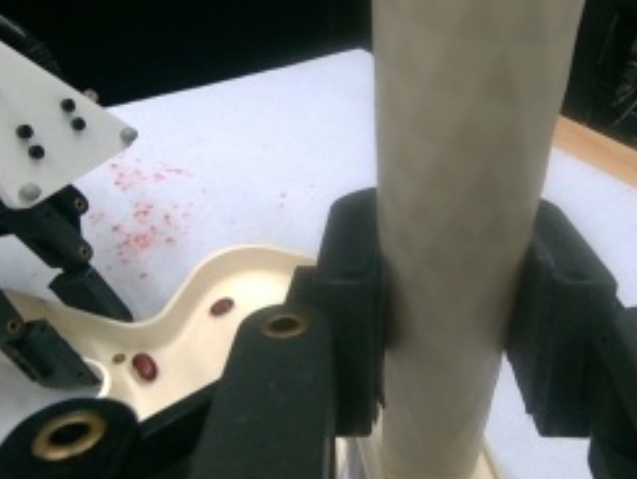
Query: Depth-wise, the pan located at (196, 305) or the point at (596, 404): which comes first?
Result: the point at (596, 404)
Query: Depth-wise, the point at (469, 441) or the point at (211, 295): which comes first?
Result: the point at (469, 441)
Query: Depth-wise, the point at (263, 84) or the point at (84, 373): which comes first?
Result: the point at (84, 373)
Query: What's the z-distance of the point at (206, 464) from the camera (cm)?
Result: 5.3 centimeters
Query: Is the point at (456, 63) less than 3 centimeters out from the lens? Reply YES or NO.
Result: NO
Query: Straight-line distance, the pan located at (196, 305) to the point at (206, 464) (cm)?
Result: 26.5 centimeters
Query: I'd like to know the distance between the point at (84, 373) and the point at (469, 441). [cm]
Result: 19.6 centimeters
